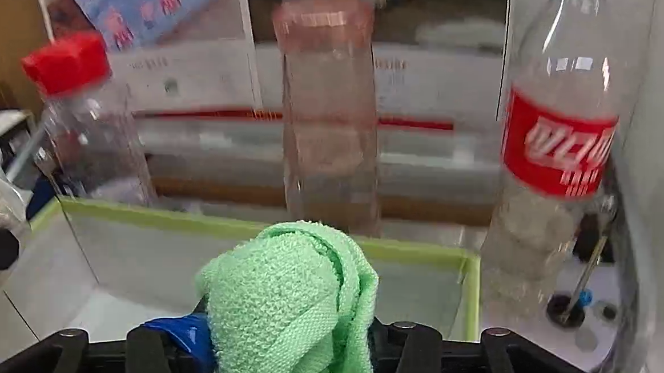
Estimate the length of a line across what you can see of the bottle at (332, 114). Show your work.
Real size ~ 5.2 cm
Opposite edges: (283, 117), (377, 113)
Size in the image = sqrt((377 - 283)**2 + (117 - 113)**2) = 94 px
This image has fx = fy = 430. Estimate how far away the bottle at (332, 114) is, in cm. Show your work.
Depth = focal length * real size / size in the image = 430 * 5.2 / 94 = 23.8 cm
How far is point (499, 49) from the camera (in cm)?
27.4
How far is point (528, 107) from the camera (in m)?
0.17
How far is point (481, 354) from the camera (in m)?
0.08
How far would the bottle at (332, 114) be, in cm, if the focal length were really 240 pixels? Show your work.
Depth = focal length * real size / size in the image = 240 * 5.2 / 94 = 13.3 cm
